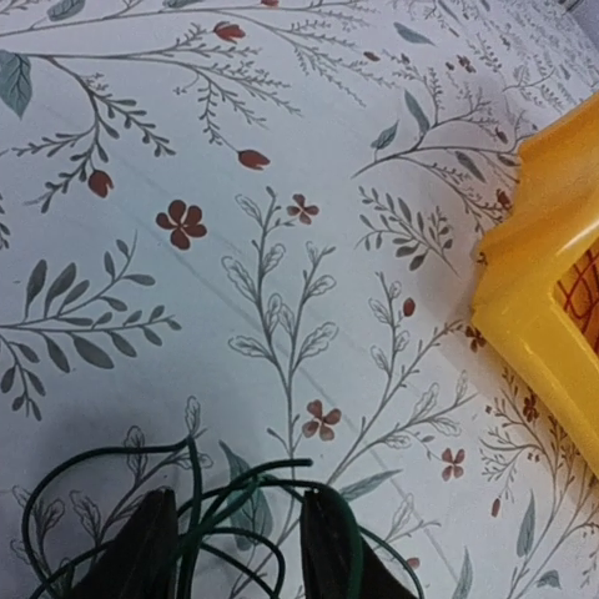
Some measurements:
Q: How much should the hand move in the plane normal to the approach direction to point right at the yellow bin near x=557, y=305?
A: Right 11.2cm, then up 3.1cm
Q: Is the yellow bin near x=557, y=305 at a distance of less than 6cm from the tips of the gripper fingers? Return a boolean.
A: False
